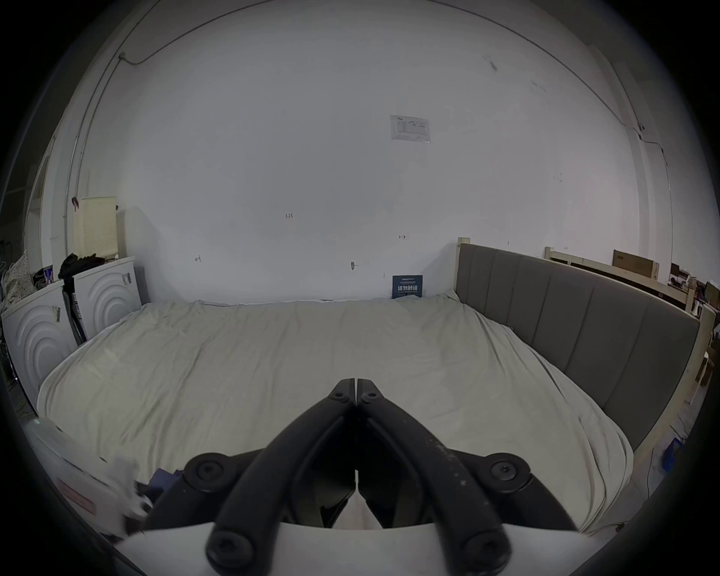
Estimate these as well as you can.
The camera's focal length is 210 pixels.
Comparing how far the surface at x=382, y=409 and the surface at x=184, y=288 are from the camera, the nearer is the surface at x=382, y=409.
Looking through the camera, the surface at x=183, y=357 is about 52.6 cm away.
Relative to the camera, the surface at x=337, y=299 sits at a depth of 121.4 cm.
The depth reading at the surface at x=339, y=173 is 103.2 cm.
